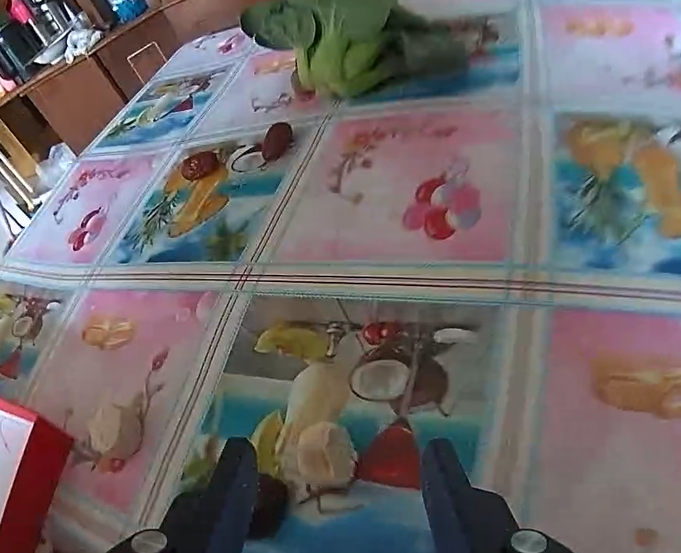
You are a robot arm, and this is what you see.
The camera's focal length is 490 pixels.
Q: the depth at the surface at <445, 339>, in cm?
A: about 19.1 cm
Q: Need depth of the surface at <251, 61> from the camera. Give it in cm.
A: about 45.6 cm
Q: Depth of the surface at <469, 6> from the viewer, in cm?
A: about 36.9 cm
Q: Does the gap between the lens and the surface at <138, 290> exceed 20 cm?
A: yes
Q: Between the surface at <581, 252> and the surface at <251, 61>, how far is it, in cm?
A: about 38.7 cm
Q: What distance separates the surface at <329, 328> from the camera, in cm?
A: about 21.4 cm
